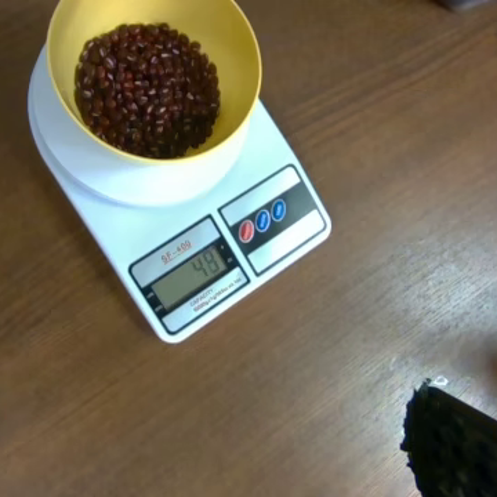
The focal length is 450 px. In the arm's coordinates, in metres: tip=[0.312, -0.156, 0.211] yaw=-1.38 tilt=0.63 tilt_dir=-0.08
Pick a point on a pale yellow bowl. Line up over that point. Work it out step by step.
Pale yellow bowl: pixel (75, 29)
Spot straight below the gripper: (143, 344)
Error right in the picture ≈ -0.049 m
Error up in the picture ≈ 0.183 m
Picture right, in the arm's axes = (cos(yaw), sin(yaw)) = (cos(-1.38), sin(-1.38)) = (0.190, -0.982)
Picture up, in the arm's axes = (-sin(yaw), cos(yaw)) = (0.982, 0.190)
Move = error right · picture right + error up · picture up = -0.049 · (0.190, -0.982) + 0.183 · (0.982, 0.190) = (0.170, 0.083) m
Target = tip + move = (0.312, -0.156) + (0.170, 0.083) = (0.482, -0.073) m
Distance to move = √(0.170² + 0.083²) = 0.189 m
Lined up to begin with (within 0.02 m)? 0.189 ≥ 0.02, so no
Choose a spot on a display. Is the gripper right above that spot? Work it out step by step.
Display: pixel (200, 269)
Spot straight below the gripper: (143, 344)
Error right in the picture ≈ 0.037 m
Error up in the picture ≈ 0.052 m
Picture right, in the arm's axes = (cos(yaw), sin(yaw)) = (cos(-1.38), sin(-1.38)) = (0.190, -0.982)
Picture up, in the arm's axes = (-sin(yaw), cos(yaw)) = (0.982, 0.190)
Move = error right · picture right + error up · picture up = 0.037 · (0.190, -0.982) + 0.052 · (0.982, 0.190) = (0.058, -0.026) m
Target = tip + move = (0.312, -0.156) + (0.058, -0.026) = (0.370, -0.182) m
Distance to move = √(0.058² + (-0.026)²) = 0.064 m
Lined up (within 0.02 m)? 0.064 ≥ 0.02, so no
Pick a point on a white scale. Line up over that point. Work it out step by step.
White scale: pixel (200, 229)
Spot straight below the gripper: (143, 344)
Error right in the picture ≈ 0.036 m
Error up in the picture ≈ 0.079 m
Picture right, in the arm's axes = (cos(yaw), sin(yaw)) = (cos(-1.38), sin(-1.38)) = (0.190, -0.982)
Picture up, in the arm's axes = (-sin(yaw), cos(yaw)) = (0.982, 0.190)
Move = error right · picture right + error up · picture up = 0.036 · (0.190, -0.982) + 0.079 · (0.982, 0.190) = (0.084, -0.020) m
Target = tip + move = (0.312, -0.156) + (0.084, -0.020) = (0.396, -0.176) m
Distance to move = √(0.084² + (-0.020)²) = 0.086 m
Lined up to begin with (within 0.02 m)? 0.086 ≥ 0.02, so no
